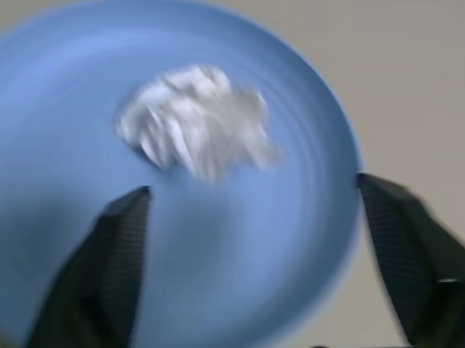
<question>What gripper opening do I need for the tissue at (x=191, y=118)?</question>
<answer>3.2 in</answer>
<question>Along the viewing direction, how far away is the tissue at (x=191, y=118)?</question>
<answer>8.2 in</answer>
